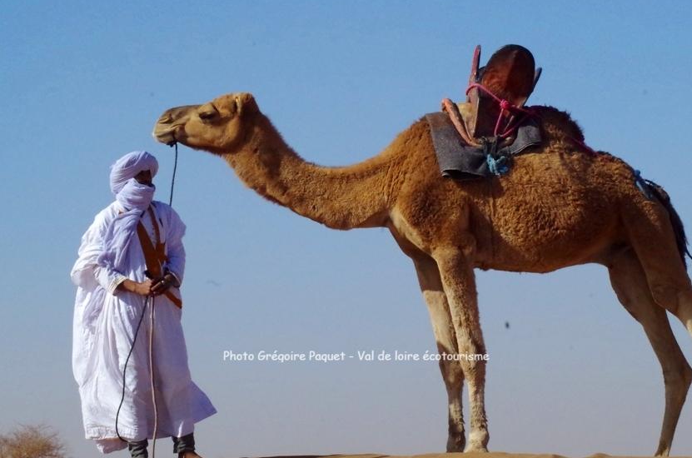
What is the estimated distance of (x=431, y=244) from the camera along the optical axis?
9383 millimetres

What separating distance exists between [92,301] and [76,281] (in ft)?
0.70

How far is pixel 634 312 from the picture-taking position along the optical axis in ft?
33.6

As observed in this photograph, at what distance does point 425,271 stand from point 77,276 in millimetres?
2912

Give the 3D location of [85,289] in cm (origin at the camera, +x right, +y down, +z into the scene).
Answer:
(-197, 46, 890)

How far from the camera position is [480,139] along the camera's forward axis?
9663 millimetres

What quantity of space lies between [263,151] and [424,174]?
1.39 metres

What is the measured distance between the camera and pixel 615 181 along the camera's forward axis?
9813mm

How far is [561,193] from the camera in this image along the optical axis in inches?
375

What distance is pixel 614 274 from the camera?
10.3 metres

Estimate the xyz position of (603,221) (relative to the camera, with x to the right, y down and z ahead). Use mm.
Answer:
(2128, -66, 9681)

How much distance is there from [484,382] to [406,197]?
1597 mm

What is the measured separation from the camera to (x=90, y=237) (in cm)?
887

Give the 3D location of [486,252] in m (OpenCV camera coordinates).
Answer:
(1.15, 0.19, 9.59)

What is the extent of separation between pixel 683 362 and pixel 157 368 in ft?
14.6

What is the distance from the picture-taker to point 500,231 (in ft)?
31.2

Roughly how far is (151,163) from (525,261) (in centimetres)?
314

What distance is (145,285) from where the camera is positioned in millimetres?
8570
